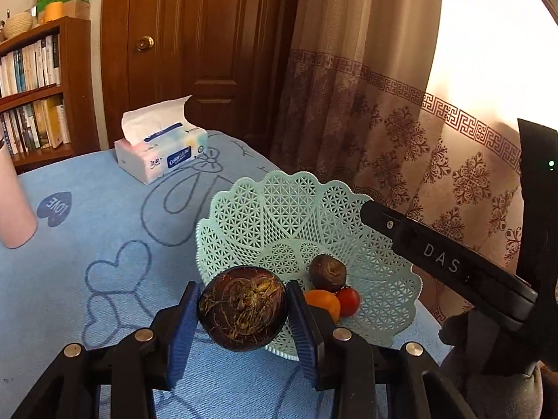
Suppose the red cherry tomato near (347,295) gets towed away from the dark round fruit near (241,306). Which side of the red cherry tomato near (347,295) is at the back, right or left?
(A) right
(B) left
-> (B) left
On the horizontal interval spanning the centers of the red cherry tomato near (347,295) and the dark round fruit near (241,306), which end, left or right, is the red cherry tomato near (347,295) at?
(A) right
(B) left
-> (A) right
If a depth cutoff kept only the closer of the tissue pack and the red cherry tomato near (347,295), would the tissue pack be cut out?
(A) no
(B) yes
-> (B) yes
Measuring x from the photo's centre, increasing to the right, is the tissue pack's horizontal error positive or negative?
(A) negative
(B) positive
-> (A) negative
